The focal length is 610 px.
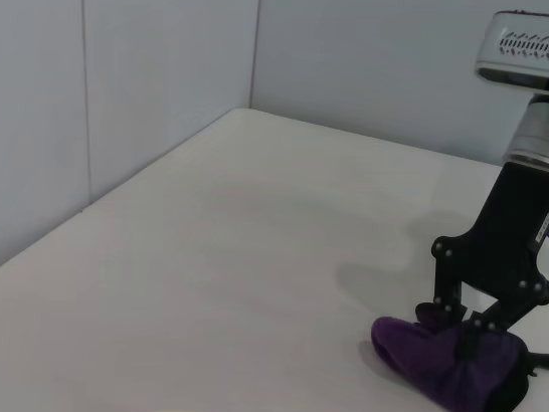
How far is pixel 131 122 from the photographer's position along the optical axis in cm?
64.7

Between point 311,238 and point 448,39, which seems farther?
point 448,39

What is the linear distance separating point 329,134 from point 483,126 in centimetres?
20.9

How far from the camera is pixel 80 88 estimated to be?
0.554 meters

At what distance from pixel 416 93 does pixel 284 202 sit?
0.298 metres

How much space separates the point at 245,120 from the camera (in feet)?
2.874

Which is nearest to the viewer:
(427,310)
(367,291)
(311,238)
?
(427,310)

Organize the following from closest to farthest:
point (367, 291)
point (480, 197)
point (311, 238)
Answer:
point (367, 291) < point (311, 238) < point (480, 197)

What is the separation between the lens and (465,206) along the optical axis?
71.9cm

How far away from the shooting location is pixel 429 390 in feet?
1.428

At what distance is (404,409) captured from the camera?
16.63 inches

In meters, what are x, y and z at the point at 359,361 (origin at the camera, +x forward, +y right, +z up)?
(0.460, 0.064, -0.118)

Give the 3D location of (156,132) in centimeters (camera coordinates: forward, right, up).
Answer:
(70.4, -13.5, 8.4)

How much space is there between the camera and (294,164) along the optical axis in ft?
2.503

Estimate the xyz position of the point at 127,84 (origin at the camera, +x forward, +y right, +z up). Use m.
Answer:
(0.620, -0.147, 0.121)

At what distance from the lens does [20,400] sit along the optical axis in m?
0.390

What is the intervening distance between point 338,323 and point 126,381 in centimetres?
17.5

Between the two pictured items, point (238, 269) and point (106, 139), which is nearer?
point (238, 269)

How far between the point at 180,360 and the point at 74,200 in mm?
230

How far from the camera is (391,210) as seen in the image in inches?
26.97

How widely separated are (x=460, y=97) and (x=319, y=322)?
0.465 metres

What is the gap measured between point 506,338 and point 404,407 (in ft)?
0.287

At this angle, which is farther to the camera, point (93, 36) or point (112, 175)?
point (112, 175)
